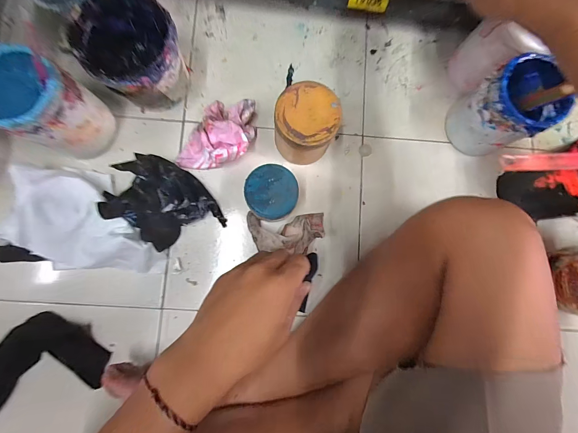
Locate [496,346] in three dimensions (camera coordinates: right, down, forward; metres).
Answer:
(0.215, 0.133, 0.312)

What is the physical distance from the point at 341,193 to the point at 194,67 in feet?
1.08

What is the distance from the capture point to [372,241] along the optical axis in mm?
496

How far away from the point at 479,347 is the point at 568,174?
0.825ft

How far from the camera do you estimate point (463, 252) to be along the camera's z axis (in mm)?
329

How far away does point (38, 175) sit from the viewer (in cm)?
41.7

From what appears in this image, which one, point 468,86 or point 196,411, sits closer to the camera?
point 196,411

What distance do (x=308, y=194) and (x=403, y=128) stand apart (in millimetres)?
198

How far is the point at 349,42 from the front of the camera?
518 mm

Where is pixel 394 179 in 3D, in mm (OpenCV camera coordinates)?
(177, -63, 501)

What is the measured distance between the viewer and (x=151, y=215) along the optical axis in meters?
0.46

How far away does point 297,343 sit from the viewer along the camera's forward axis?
0.41 metres

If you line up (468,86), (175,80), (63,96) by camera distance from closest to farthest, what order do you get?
(63,96) < (175,80) < (468,86)

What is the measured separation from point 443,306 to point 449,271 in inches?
1.55

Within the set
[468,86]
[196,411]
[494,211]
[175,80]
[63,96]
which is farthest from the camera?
[468,86]

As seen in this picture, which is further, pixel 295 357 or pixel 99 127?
pixel 99 127

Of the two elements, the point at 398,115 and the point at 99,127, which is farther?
the point at 398,115

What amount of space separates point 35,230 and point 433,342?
0.53 m

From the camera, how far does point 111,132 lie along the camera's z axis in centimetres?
47.8

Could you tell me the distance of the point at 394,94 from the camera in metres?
0.51

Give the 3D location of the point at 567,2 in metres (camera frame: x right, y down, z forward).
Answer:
(0.224, -0.172, 0.230)

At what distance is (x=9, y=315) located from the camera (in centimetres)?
55.5

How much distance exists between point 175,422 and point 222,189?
33.7 cm
